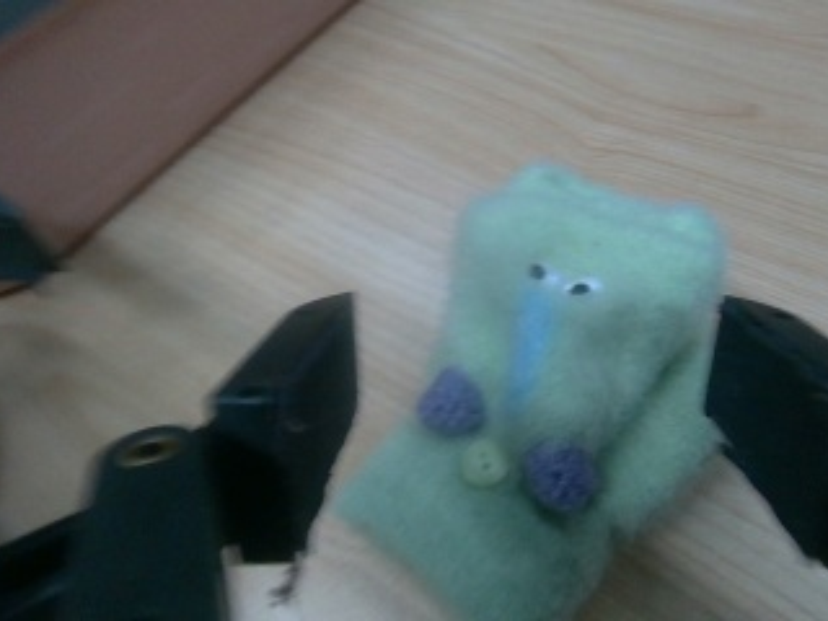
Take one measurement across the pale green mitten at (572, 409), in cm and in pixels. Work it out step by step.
True size ≈ 7.4 cm
Edges: (437, 349), (699, 466)
Size in the image = √((699 − 437)² + (466 − 349)²) = 287 px
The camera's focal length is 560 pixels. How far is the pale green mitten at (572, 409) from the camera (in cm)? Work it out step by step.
Distance = focal length × true size / size in the image = 560 × 7.4 / 287 = 14.4 cm
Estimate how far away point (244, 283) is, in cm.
20.5
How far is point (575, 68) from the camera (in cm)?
24.5
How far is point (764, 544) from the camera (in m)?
0.144
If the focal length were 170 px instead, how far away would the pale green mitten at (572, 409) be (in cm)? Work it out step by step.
Distance = focal length × true size / size in the image = 170 × 7.4 / 287 = 4.4 cm
